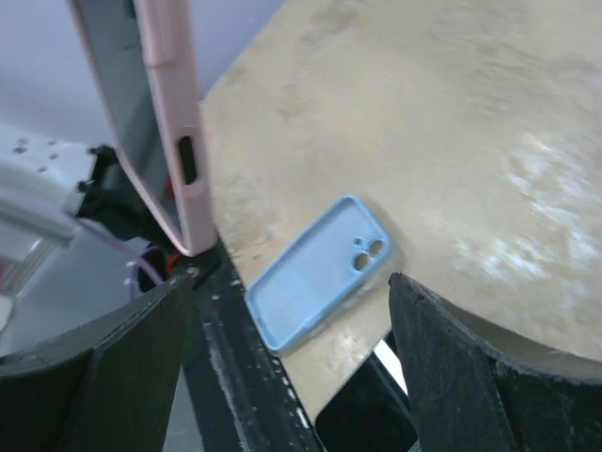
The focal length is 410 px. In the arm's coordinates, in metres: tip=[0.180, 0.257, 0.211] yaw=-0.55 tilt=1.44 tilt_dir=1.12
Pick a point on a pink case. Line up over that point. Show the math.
Pink case: at (171, 44)
Spot straight below the gripper: (459, 396)
Offset right in the picture ≈ 0.026 m, ignoring height (the point only appears left of the landing spot because of the viewpoint)
Offset up in the picture ≈ 0.031 m
Picture right, in the arm's axes = (cos(yaw), sin(yaw)) = (cos(-0.55), sin(-0.55)) = (0.853, -0.523)
Picture up, in the arm's axes = (-sin(yaw), cos(yaw)) = (0.523, 0.853)
Move = offset right × picture right + offset up × picture up = 0.026 × (0.853, -0.523) + 0.031 × (0.523, 0.853) = (0.038, 0.013) m
Goal = tip + move = (0.180, 0.257) + (0.038, 0.013) = (0.218, 0.270) m
Length of the move = √(0.038² + 0.013²) = 0.040 m
Already lined up (within 0.02 m)? 0.040 ≥ 0.02, so no
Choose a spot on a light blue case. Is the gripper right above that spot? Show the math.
Light blue case: at (340, 250)
Spot straight below the gripper: (459, 396)
Offset right in the picture ≈ -0.071 m
Offset up in the picture ≈ 0.133 m
Picture right, in the arm's axes = (cos(yaw), sin(yaw)) = (cos(-0.55), sin(-0.55)) = (0.853, -0.523)
Picture up, in the arm's axes = (-sin(yaw), cos(yaw)) = (0.523, 0.853)
Move = offset right × picture right + offset up × picture up = -0.071 × (0.853, -0.523) + 0.133 × (0.523, 0.853) = (0.009, 0.151) m
Goal = tip + move = (0.180, 0.257) + (0.009, 0.151) = (0.189, 0.408) m
Length of the move = √(0.009² + 0.151²) = 0.151 m
Lined up (within 0.02 m)? 0.151 ≥ 0.02, so no
